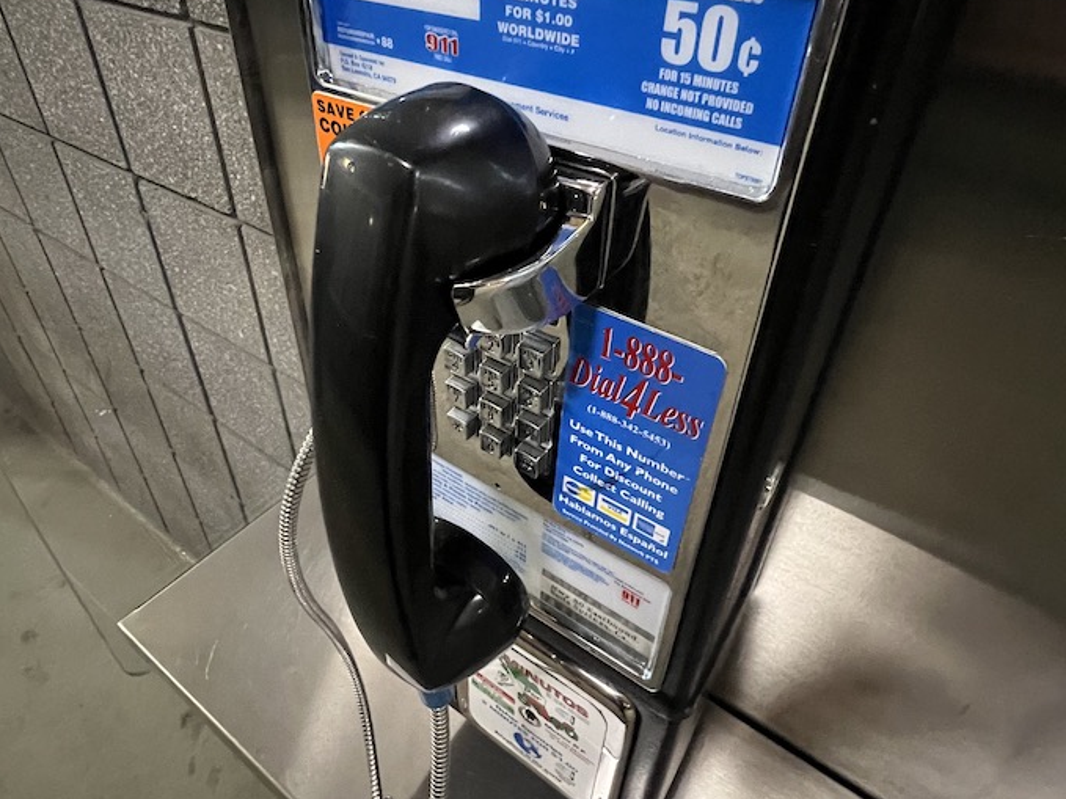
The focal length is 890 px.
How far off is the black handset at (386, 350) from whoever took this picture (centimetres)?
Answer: ~34.5 centimetres
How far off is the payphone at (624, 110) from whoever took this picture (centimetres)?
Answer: ~32.2 centimetres
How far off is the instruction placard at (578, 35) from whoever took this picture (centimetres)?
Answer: ~32.2 centimetres
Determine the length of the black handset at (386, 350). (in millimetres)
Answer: ~225 millimetres
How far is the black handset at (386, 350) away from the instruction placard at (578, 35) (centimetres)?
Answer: ~13.7 centimetres
